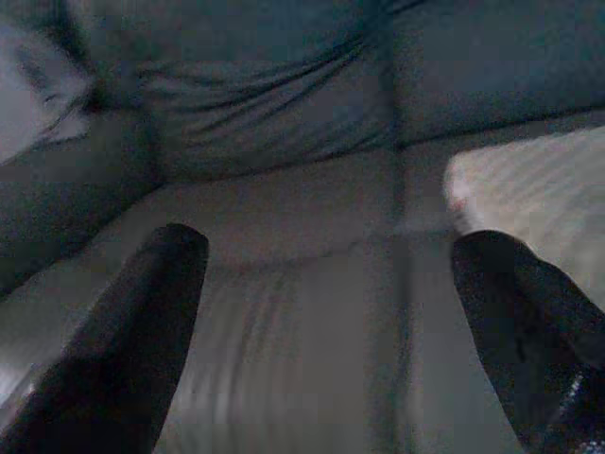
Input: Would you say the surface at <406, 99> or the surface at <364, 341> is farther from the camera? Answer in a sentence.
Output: The more distant is the surface at <406, 99>.
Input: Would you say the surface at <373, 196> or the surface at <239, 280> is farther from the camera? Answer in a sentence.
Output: The more distant is the surface at <373, 196>.
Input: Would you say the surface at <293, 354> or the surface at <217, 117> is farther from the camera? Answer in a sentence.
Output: The more distant is the surface at <217, 117>.
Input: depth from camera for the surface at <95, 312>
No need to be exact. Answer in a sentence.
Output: It's about 3 inches away.
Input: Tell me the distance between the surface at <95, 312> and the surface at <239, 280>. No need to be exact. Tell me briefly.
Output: Roughly 15 inches in a straight line.
